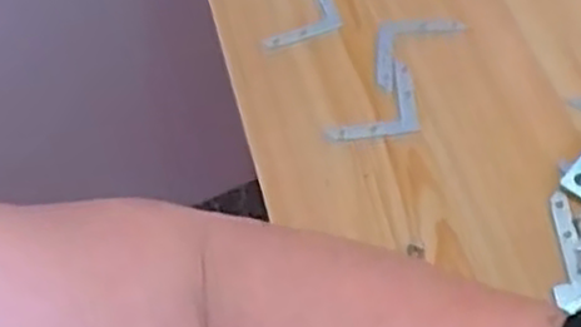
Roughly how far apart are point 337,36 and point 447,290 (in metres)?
0.19

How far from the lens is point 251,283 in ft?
0.97

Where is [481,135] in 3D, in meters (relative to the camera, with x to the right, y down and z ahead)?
(0.084, -0.012, 0.387)

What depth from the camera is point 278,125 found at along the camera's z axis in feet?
1.34

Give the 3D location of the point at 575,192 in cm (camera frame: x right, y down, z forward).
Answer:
(11.8, 1.2, 36.2)

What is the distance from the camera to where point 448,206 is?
0.37 metres

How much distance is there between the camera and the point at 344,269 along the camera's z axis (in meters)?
0.29

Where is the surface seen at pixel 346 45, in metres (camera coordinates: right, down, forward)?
(0.027, -0.057, 0.432)

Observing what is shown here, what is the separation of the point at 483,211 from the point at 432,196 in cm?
2.2

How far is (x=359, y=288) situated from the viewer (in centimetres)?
28.7

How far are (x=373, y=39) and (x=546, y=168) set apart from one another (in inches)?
4.31

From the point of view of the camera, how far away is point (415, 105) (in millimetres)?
402

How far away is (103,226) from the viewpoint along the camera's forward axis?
291mm

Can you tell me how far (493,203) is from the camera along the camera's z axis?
368 mm

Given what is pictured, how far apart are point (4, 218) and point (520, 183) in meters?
0.20

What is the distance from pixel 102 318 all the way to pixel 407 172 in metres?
0.16

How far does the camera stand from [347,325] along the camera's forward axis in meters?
0.28
